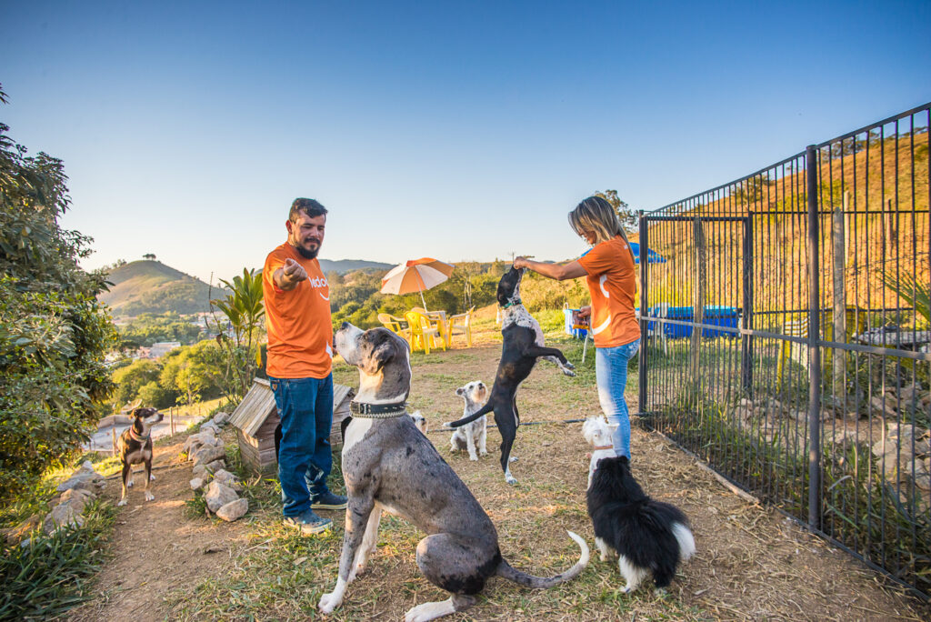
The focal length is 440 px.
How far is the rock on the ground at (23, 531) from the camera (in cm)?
333.4
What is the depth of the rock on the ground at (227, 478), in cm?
397.2
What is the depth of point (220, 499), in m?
3.71
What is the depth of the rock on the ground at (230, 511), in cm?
359.6
